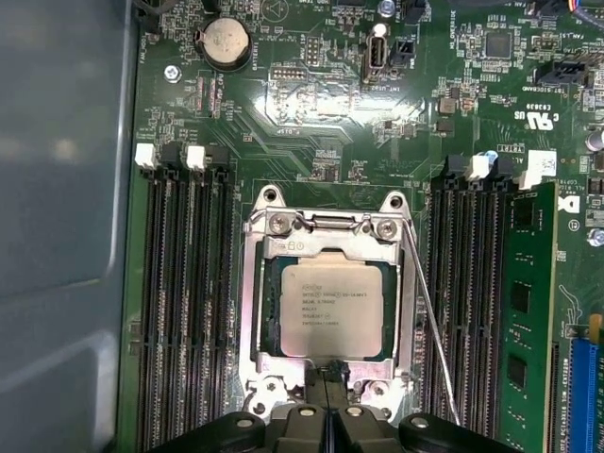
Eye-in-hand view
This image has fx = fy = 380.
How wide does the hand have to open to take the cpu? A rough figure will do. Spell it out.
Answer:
four centimetres
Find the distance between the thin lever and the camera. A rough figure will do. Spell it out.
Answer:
seventeen centimetres
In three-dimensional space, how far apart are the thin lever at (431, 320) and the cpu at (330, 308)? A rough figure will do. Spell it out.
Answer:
five centimetres
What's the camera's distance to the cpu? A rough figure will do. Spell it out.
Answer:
sixteen centimetres
